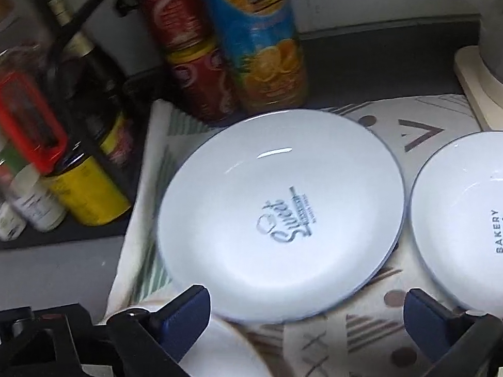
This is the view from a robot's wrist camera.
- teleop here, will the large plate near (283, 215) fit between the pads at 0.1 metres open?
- nope
